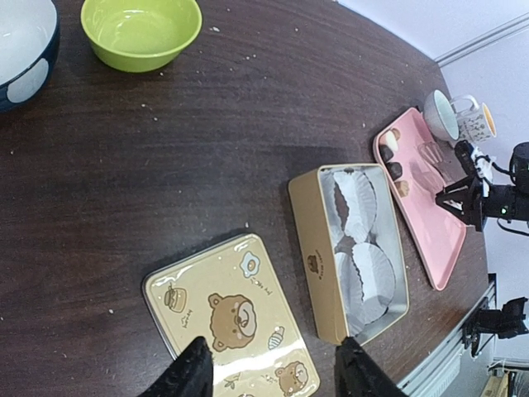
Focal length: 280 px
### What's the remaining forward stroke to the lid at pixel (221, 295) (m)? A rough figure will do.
0.11 metres.

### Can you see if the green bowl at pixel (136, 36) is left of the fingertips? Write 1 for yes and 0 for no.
1

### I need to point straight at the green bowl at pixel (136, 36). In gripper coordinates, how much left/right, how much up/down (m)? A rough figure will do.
Left by 0.14 metres / up by 0.15 metres.

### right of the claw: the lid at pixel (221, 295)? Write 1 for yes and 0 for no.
0

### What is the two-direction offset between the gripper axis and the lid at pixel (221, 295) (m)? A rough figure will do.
Left by 0.05 metres / down by 0.08 metres.

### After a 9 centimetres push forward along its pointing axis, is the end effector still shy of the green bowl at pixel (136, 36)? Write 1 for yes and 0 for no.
1

